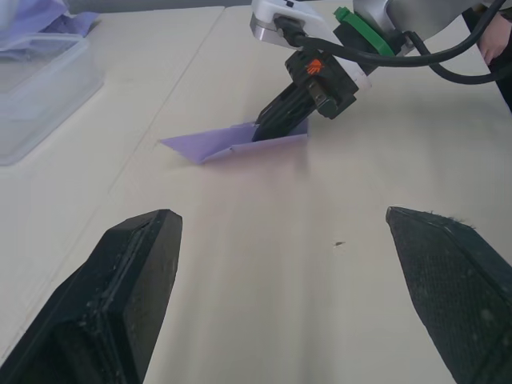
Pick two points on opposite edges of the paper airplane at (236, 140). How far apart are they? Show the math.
Actual span ≈ 2.6 cm
Edge pixels: (233, 125), (238, 151)
Span in the image = √((238 − 233)² + (151 − 125)²) = 26 px
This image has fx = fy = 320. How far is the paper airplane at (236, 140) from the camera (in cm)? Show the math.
Depth = focal length × actual span / span in the image = 320 × 2.6 / 26 = 32.0 cm
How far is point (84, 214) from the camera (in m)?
0.290
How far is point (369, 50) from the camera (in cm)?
23.4
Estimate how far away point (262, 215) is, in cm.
26.4
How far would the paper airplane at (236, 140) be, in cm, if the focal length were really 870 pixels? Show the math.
Depth = focal length × actual span / span in the image = 870 × 2.6 / 26 = 87.0 cm
